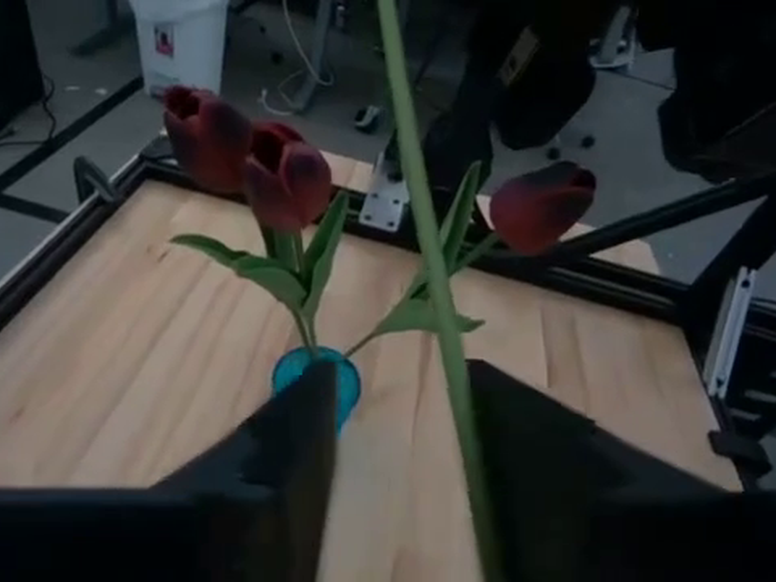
Estimate the left/right move needed to align the gripper with the green leaf located at (324, 244). Measure in mm.
left: 27
Relative to the gripper, how far over to the left or right is the blue vase? Measure in mm.
left: 16
gripper pushed 100 mm where it points... still short of the blue vase? Return a boolean.
True
